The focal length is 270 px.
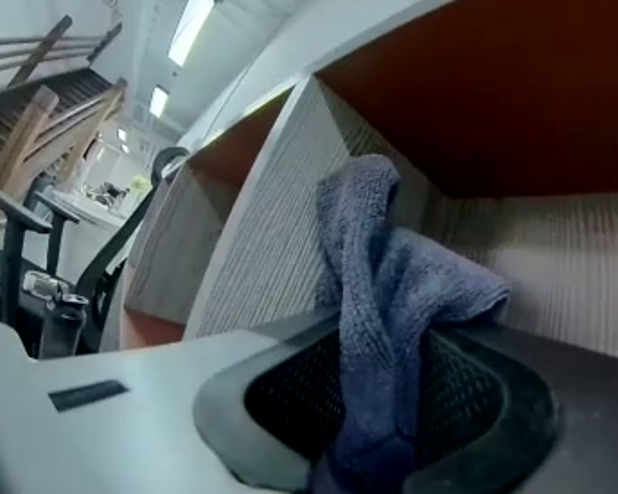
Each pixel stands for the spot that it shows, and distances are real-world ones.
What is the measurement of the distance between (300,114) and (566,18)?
9.8 centimetres

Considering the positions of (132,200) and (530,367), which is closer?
(530,367)

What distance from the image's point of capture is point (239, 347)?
0.080 meters

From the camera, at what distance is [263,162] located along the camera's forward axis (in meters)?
0.100

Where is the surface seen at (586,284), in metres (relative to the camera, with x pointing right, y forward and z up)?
(0.134, 0.095, -0.029)

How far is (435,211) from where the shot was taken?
0.541ft

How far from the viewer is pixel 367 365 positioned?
81 millimetres

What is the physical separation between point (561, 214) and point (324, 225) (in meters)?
0.133

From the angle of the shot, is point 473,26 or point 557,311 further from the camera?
point 557,311

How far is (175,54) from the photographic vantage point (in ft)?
7.208

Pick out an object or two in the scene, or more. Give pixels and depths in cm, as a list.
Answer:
- blue cloth (385, 266): 8.2 cm

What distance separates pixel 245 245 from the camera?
0.098 metres

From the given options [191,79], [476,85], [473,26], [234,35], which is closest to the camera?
[473,26]

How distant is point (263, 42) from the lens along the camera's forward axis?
200.1 centimetres

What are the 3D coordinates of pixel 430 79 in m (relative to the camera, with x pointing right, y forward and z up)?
(0.041, 0.077, 0.059)

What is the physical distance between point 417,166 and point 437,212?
0.040m

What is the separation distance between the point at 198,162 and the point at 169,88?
4112mm

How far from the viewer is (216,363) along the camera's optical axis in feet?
0.229
